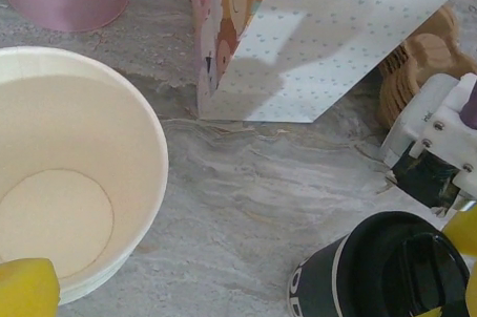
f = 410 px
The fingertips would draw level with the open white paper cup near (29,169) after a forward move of 12.1 cm.
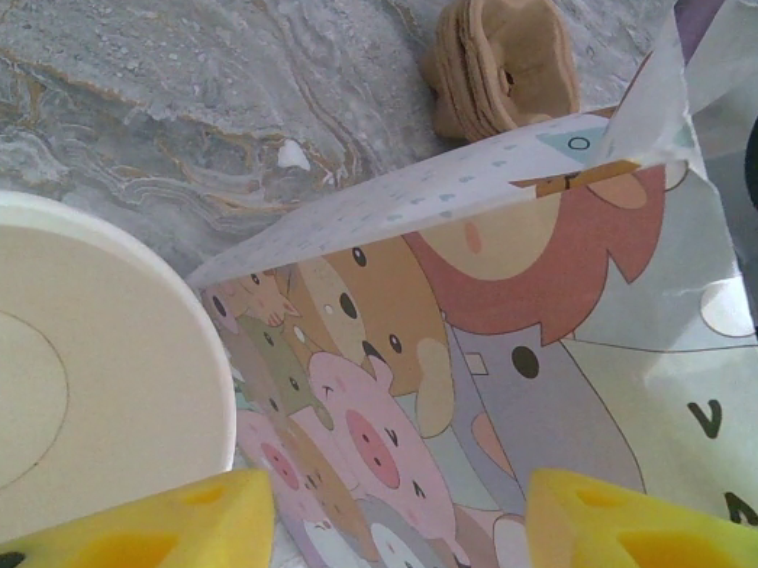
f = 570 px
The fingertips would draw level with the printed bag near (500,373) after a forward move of 3.7 cm.
